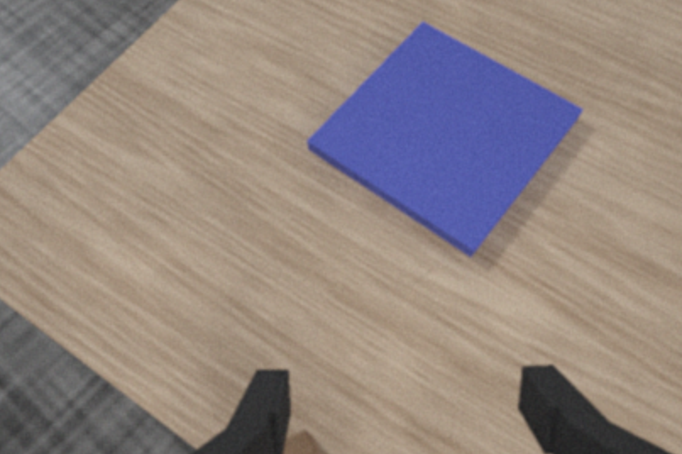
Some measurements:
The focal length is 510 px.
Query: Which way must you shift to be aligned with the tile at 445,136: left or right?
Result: right
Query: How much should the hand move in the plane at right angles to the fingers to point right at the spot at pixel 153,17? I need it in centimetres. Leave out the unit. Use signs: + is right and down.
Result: -11.8, -12.0
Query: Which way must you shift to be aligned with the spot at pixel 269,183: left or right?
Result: left
